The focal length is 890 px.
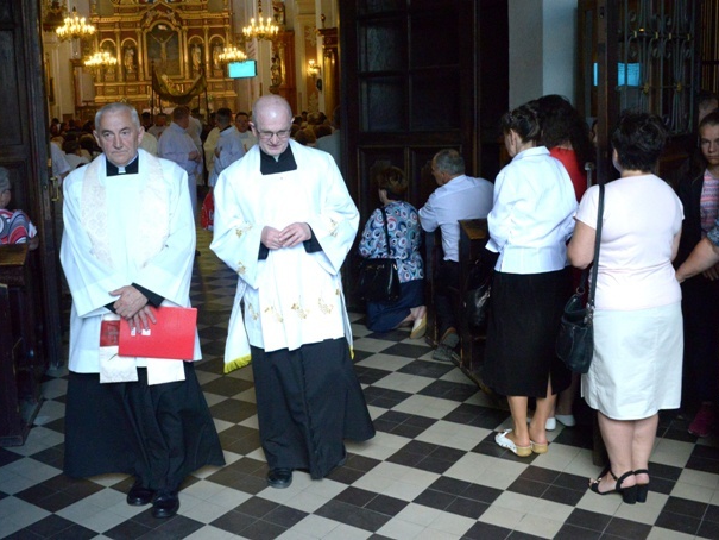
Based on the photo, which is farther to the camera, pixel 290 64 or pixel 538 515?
pixel 290 64

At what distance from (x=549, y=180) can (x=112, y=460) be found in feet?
7.63

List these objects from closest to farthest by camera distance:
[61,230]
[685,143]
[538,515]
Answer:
[538,515], [685,143], [61,230]

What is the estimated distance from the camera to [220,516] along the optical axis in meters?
3.72

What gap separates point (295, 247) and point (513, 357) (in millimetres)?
1131

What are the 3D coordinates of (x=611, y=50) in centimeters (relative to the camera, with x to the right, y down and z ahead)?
(106, -92, 378)

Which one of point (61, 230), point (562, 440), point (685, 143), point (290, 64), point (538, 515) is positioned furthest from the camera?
point (290, 64)

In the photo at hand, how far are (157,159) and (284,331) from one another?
3.01 feet

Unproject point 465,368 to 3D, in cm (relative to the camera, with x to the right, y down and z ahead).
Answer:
(65, 60, 548)

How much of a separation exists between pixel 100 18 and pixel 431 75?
2264 cm

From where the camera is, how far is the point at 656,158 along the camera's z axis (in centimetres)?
349

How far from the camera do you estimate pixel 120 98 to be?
26.8 metres

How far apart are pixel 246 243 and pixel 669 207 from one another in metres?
1.75

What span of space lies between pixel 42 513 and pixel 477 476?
1900 mm

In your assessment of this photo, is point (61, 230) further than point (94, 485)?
Yes

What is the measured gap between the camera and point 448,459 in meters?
4.25

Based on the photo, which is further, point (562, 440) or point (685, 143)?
point (685, 143)

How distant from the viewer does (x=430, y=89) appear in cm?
720

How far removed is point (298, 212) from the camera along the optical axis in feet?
12.8

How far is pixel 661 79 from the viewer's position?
4.80 metres

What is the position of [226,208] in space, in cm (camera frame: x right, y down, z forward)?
(-59, -27, 395)

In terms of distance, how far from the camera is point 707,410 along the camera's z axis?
445 centimetres

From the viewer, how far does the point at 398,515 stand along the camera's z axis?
3.67 meters
